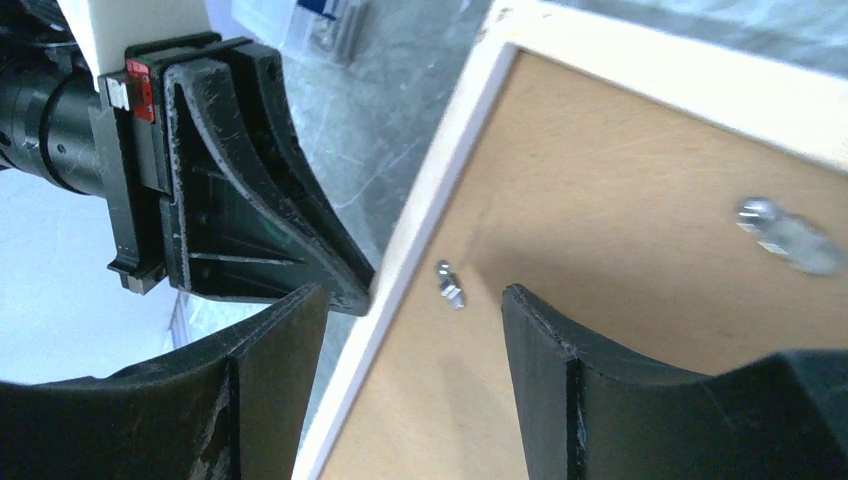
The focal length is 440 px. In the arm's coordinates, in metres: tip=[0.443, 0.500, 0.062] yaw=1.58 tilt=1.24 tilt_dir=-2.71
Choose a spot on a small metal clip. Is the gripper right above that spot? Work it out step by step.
Small metal clip: pixel (451, 292)
Where the gripper would land: (480, 294)
Offset right in the image ≈ -0.016 m
Offset up in the image ≈ 0.001 m
Image right, in the arm's axes = (cos(yaw), sin(yaw)) = (cos(1.58), sin(1.58)) = (-0.009, 1.000)
Image up, in the arm's axes = (-sin(yaw), cos(yaw)) = (-1.000, -0.009)
Move = offset right · image right + offset up · image up = -0.016 · (-0.009, 1.000) + 0.001 · (-1.000, -0.009) = (-0.001, -0.016) m
Goal = tip + move = (0.443, 0.500) + (-0.001, -0.016) = (0.442, 0.484) m
Distance to move = √((-0.001)² + (-0.016)²) = 0.016 m
Lined up (within 0.02 m)? 0.016 < 0.02, so yes
